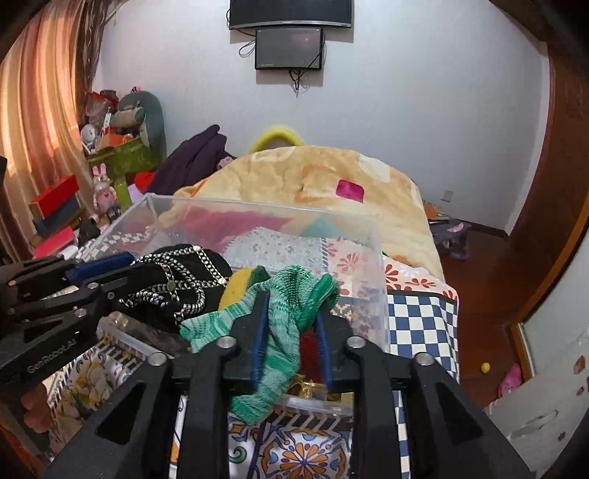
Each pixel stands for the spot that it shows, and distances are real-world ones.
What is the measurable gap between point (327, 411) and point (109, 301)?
134 mm

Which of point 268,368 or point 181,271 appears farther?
point 181,271

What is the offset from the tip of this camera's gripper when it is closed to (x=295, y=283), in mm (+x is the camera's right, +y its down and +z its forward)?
(3, -17, -15)

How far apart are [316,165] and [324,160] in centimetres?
3.1

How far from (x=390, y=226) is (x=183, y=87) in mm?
1598

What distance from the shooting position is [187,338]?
11.6 cm

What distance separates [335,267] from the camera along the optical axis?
0.237 m

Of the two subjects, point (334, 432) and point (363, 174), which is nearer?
point (334, 432)

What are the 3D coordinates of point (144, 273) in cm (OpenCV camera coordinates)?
(-10.0, 2.1, 13.6)

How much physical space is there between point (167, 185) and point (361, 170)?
0.668 meters

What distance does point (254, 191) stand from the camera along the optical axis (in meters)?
0.668

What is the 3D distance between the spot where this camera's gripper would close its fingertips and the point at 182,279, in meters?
0.094

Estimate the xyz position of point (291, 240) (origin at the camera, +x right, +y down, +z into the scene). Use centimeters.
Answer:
(0.4, -0.4, 22.6)

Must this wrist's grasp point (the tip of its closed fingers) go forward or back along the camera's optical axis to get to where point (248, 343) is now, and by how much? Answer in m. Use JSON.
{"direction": "back", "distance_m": 0.051}

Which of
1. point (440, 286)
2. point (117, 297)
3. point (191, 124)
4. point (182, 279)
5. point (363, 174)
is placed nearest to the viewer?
point (117, 297)

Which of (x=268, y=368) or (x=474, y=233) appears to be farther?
(x=474, y=233)

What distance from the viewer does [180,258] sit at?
18.6cm

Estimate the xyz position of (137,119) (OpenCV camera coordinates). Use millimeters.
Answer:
(-1076, -896, 1179)

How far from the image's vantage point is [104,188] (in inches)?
30.48

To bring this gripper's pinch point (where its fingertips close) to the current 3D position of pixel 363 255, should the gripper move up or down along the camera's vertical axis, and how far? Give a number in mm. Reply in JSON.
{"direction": "up", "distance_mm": 26}

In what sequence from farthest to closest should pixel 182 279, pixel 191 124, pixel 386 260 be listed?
pixel 191 124 → pixel 386 260 → pixel 182 279

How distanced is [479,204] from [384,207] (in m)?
1.516

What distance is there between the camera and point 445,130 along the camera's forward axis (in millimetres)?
1110

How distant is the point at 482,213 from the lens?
1396 mm

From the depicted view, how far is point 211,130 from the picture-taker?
868 mm

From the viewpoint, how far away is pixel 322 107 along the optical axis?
121.6cm

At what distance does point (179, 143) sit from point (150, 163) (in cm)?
26.8
